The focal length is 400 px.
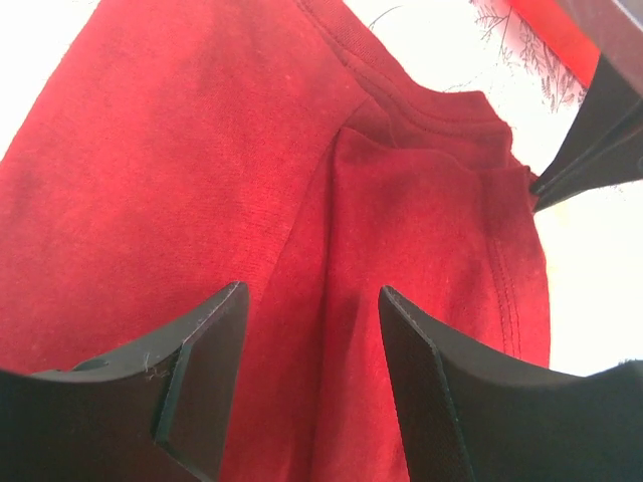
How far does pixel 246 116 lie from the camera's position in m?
0.166

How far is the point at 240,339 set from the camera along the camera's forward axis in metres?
0.138

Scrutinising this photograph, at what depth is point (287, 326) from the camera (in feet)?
0.543

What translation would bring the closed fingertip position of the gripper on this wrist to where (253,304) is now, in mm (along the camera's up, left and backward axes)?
(-6, 23, -10)

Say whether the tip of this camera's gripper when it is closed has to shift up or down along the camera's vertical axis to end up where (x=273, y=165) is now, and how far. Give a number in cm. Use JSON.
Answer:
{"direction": "up", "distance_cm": 5.2}

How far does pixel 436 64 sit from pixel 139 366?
22.3 centimetres

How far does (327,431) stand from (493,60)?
0.237 meters

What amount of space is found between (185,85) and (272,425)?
0.462ft

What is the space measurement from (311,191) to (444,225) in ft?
0.224

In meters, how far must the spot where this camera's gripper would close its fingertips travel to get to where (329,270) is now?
0.026

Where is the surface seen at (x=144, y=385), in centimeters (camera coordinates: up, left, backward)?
(-2.2, 2.7, -6.2)

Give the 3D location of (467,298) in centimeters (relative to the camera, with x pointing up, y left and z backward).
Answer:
(-2.6, -7.5, -19.0)

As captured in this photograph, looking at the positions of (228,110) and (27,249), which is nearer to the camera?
(27,249)

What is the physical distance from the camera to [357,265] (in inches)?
6.75

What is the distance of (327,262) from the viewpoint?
17.5 centimetres

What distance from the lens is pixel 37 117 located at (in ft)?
0.450

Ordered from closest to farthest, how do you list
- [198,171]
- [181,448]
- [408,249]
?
[181,448], [198,171], [408,249]

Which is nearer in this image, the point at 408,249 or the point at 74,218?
the point at 74,218

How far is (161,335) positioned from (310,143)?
0.113m

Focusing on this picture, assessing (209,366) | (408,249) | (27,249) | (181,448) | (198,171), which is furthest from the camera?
(408,249)

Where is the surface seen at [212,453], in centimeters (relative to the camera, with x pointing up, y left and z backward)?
(-5.5, 2.7, -10.3)

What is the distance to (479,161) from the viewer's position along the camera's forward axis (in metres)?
0.214

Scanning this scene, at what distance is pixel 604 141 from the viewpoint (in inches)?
5.69

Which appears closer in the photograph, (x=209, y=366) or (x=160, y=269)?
(x=209, y=366)

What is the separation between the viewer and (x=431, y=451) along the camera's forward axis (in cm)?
8.0

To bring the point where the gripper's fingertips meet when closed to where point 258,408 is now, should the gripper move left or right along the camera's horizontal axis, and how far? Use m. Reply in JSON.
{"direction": "left", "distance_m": 0.021}

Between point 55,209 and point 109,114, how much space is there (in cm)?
3.9
